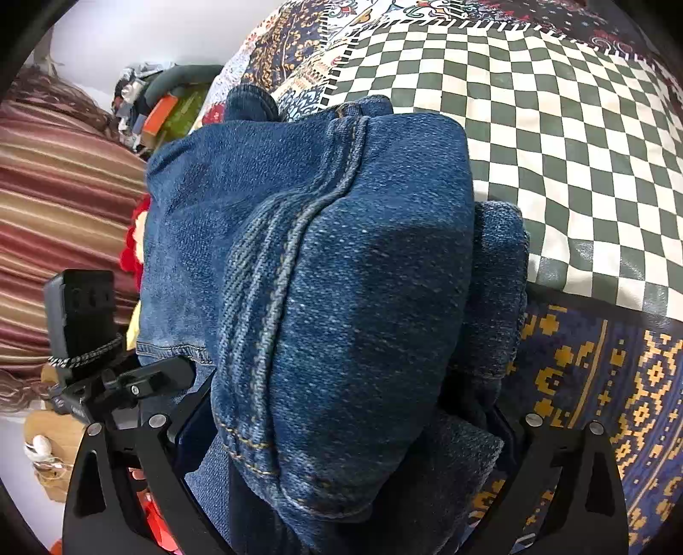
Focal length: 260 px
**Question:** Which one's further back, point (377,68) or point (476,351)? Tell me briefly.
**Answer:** Point (377,68), I'd say.

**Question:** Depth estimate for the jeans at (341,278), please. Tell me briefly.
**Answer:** 0.047 meters or so.

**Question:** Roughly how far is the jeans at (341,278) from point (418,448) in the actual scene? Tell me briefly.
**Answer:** About 0.051 meters.

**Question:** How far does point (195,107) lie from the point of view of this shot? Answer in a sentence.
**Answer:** I'd say 1.054 meters.

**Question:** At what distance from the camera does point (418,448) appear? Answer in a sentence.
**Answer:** It's about 0.060 meters away.

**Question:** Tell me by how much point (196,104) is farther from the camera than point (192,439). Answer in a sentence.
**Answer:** I'd say 0.987 meters.

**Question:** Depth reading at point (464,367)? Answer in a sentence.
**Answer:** The camera is 0.067 meters from point (464,367).

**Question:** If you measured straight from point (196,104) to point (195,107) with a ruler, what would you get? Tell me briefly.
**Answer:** Around 0.021 meters, point to point.

